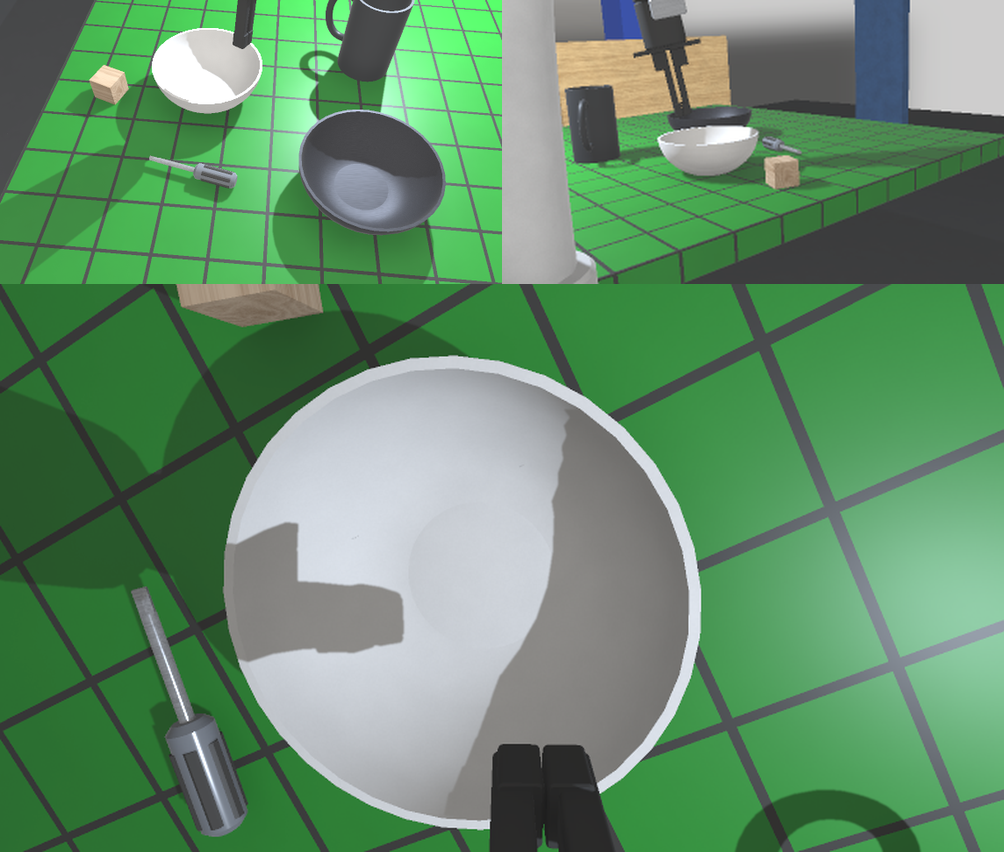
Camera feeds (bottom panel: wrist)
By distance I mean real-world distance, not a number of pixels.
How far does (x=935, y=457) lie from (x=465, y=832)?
0.21 m

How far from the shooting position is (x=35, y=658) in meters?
0.25

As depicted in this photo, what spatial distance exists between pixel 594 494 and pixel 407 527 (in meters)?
0.07

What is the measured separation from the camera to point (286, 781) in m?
0.24

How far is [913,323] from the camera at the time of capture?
171mm

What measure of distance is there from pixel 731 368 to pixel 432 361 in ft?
0.31

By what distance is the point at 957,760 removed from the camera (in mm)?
194

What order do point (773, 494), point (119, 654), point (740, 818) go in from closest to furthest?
point (773, 494), point (740, 818), point (119, 654)

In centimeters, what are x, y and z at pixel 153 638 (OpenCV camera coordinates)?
(-13.1, 2.6, 22.2)

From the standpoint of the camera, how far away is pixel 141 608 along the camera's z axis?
0.723ft

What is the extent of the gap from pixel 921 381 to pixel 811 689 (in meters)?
0.10

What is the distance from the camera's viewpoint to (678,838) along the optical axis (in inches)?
8.54

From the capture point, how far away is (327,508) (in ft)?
0.62

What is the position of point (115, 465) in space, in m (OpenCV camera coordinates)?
(-0.146, -0.039, 0.223)

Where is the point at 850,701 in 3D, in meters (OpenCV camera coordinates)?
(0.118, 0.045, 0.196)

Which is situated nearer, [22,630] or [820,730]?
[820,730]

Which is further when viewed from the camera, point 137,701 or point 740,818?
point 137,701

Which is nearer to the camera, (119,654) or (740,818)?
(740,818)

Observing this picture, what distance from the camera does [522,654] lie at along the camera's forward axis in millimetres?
207

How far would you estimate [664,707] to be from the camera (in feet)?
0.52

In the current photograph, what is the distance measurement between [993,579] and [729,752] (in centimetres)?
9.9

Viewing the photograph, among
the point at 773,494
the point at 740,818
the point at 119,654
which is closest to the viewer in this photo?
the point at 773,494

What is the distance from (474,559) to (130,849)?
209mm
